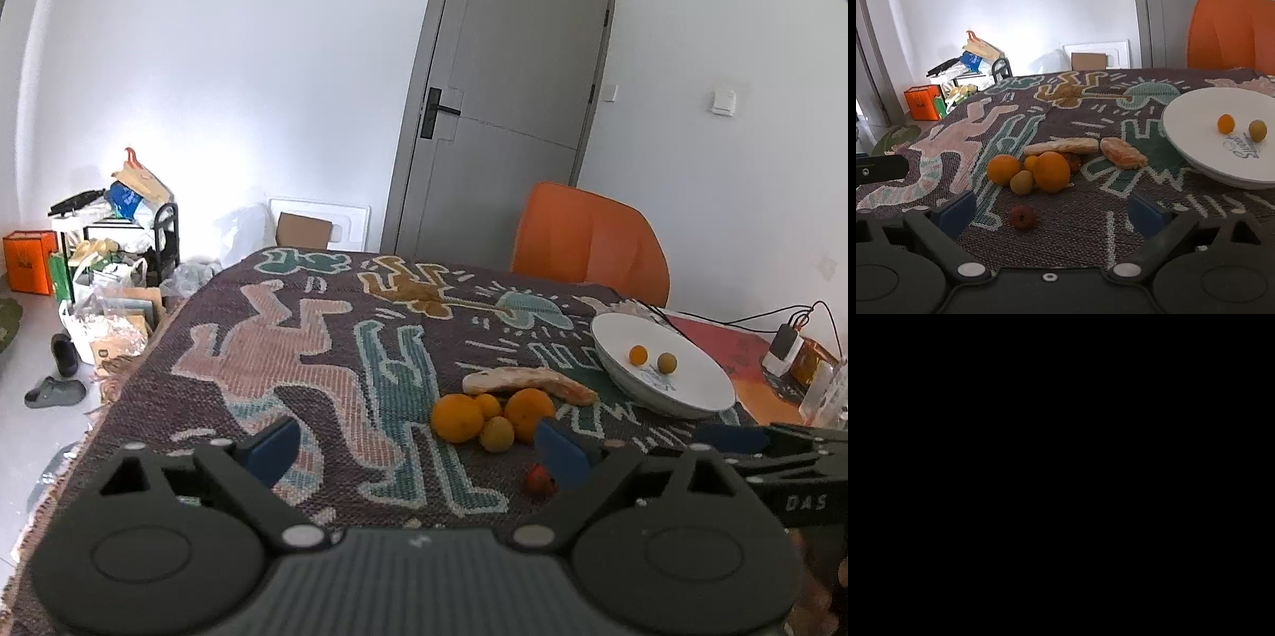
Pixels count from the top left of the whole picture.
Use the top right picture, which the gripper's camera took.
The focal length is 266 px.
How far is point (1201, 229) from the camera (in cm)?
7.2
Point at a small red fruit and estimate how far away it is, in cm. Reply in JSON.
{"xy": [1022, 217], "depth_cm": 23.7}
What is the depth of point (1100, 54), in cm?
171.7
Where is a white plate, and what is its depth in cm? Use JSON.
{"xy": [1202, 169], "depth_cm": 22.3}
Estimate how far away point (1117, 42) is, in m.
1.652
